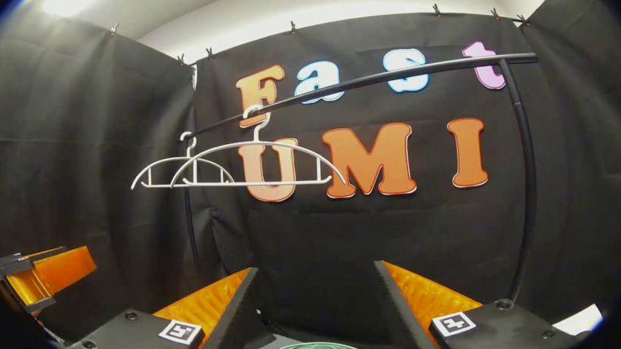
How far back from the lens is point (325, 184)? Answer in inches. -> 41.4 inches
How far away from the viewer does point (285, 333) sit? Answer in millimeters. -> 1181 millimeters
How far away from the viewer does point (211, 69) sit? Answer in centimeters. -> 122.0 centimeters
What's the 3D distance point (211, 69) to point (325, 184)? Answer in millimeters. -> 1032 millimeters
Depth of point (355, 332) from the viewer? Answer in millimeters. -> 1020 millimeters
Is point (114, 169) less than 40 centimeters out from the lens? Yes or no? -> no
